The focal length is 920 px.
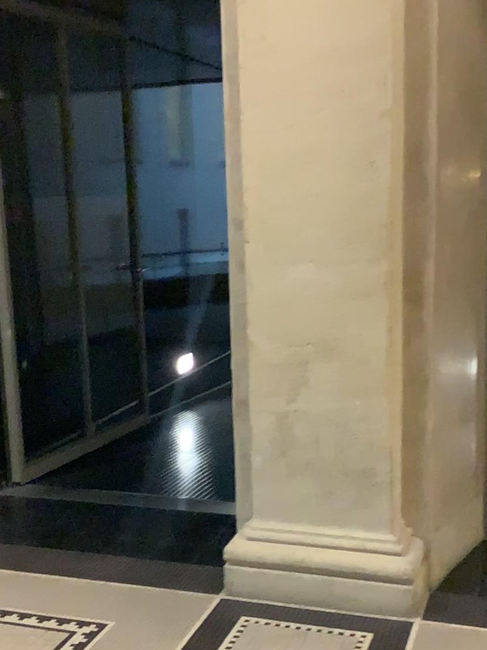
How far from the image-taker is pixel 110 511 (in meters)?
4.38

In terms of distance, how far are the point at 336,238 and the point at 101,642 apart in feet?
5.26

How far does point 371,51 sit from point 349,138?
0.29 metres

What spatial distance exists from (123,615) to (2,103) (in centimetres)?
259

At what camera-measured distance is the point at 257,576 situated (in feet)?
11.2

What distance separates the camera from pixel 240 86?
3.26 meters

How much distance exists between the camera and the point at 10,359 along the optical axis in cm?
474

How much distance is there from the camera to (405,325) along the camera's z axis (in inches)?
129

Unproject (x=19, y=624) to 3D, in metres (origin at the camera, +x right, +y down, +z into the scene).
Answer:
(-0.80, 1.07, 3.27)

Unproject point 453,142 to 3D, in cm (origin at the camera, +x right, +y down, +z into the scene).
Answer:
(78, -68, 345)

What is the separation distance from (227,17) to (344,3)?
0.42 metres

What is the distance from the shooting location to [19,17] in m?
4.62

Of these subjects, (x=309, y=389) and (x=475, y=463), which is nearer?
(x=309, y=389)

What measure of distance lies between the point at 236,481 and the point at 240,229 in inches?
37.8

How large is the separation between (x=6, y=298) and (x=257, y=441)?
72.9 inches

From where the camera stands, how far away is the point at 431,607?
3.27m

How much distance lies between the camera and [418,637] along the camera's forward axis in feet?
10.1

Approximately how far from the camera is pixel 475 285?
3550 mm

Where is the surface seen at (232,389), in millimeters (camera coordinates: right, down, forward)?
(-44, 249, 3522)
